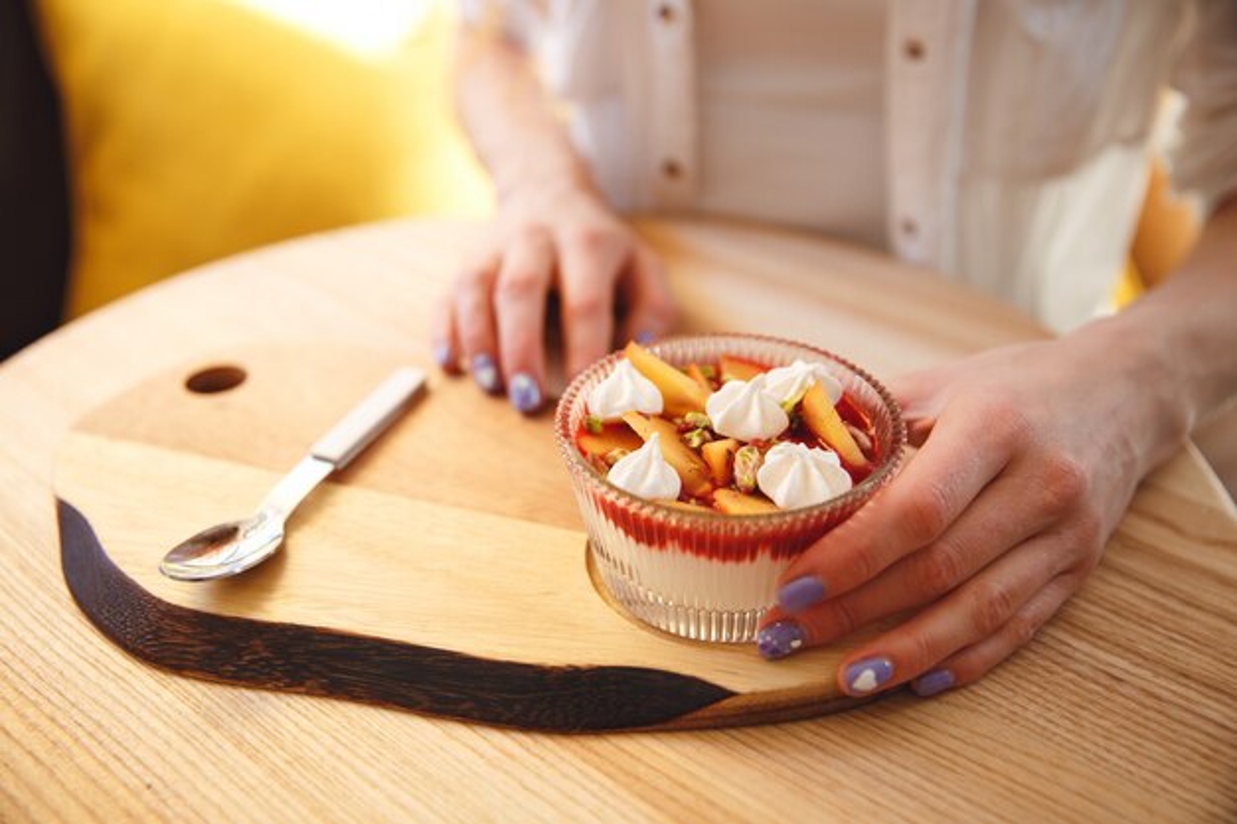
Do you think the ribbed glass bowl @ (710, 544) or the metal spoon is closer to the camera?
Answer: the ribbed glass bowl
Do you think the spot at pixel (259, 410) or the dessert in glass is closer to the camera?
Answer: the dessert in glass
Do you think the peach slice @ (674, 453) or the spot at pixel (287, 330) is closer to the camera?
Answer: the peach slice @ (674, 453)
